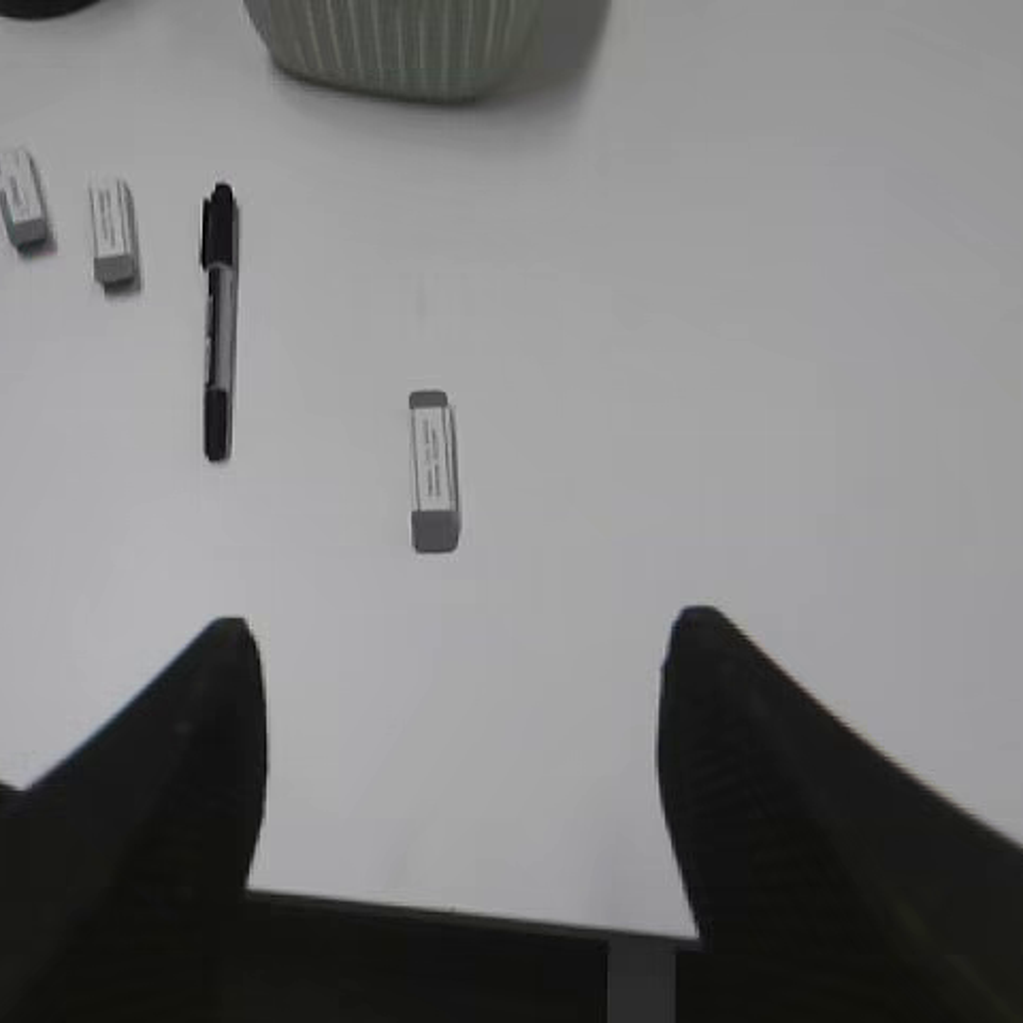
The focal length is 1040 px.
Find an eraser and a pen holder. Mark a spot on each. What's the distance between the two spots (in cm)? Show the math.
Eraser: at (114, 207), depth ≈ 45.0 cm
Pen holder: at (444, 52), depth ≈ 47.3 cm
Gap across the image ≈ 16.0 cm
Depth gap = 47.3 − 45.0 = 2.3 cm
Total distance = √(gap across the image² + depth gap²) = √(16.0² + 2.3²) = 16.2 cm
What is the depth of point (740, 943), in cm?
9.6
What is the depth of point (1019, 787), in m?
0.340
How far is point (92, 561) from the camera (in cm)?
37.3
